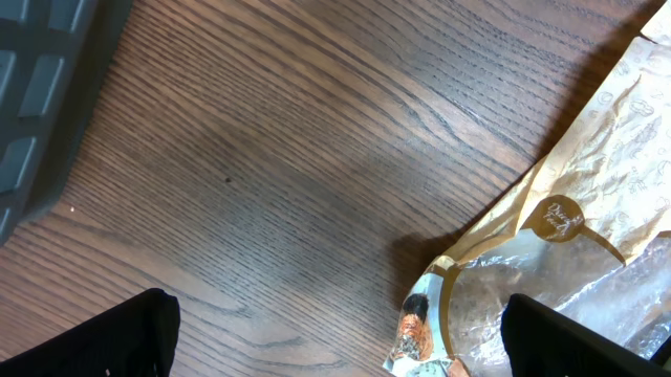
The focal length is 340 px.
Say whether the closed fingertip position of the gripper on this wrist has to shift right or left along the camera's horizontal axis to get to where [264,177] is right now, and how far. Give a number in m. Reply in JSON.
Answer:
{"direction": "left", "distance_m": 0.040}

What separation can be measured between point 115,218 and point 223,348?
10.6 cm

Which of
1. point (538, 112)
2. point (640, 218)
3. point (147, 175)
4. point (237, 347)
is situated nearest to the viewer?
point (640, 218)

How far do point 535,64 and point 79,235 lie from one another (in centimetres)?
27.6

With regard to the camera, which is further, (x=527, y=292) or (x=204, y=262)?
(x=204, y=262)

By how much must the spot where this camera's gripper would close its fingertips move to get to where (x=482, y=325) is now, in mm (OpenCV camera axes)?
(69, 30, 64)

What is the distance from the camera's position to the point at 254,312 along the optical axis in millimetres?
212

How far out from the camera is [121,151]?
19.3 centimetres

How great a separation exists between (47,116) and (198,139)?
2.55 inches

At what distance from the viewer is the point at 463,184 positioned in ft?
0.606

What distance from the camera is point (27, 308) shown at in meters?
0.222

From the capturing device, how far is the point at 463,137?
179 mm

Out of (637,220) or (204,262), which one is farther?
(204,262)

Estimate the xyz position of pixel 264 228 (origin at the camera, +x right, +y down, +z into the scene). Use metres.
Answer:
(-0.042, 0.023, 0.198)

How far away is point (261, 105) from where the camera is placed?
0.182 metres

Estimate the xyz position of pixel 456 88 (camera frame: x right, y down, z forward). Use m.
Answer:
(0.061, -0.052, 0.174)

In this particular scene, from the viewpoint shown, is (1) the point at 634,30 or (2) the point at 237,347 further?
(2) the point at 237,347

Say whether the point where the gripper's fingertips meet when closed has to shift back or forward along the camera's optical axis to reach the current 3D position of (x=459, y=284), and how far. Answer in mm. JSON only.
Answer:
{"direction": "forward", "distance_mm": 70}

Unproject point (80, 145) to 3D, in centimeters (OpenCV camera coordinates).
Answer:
(-14.8, -2.6, 19.3)

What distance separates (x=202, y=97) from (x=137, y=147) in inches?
1.92

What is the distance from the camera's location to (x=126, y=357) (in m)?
0.078

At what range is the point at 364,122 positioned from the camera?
0.593 feet

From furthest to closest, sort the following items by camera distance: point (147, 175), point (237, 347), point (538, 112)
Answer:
point (237, 347) > point (147, 175) > point (538, 112)

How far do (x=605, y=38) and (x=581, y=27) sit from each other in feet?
0.042

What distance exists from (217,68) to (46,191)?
11.7 centimetres

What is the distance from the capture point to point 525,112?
174 millimetres

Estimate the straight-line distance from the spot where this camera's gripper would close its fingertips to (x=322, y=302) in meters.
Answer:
0.117
